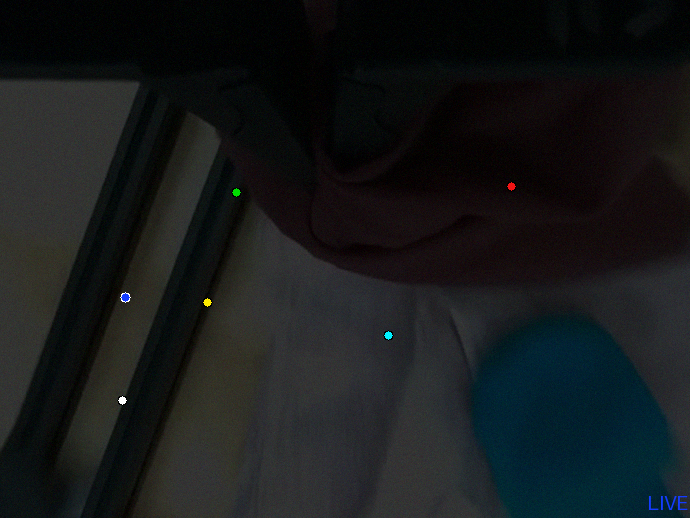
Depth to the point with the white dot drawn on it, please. approx. 28 centimeters
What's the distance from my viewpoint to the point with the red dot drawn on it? approx. 10 centimeters
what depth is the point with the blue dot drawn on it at approx. 28 centimeters
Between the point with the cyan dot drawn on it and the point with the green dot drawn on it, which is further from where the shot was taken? the point with the green dot drawn on it
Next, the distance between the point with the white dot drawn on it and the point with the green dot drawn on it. approx. 14 centimeters
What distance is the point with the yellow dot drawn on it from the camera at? approx. 28 centimeters
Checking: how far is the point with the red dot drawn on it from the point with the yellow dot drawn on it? approx. 22 centimeters
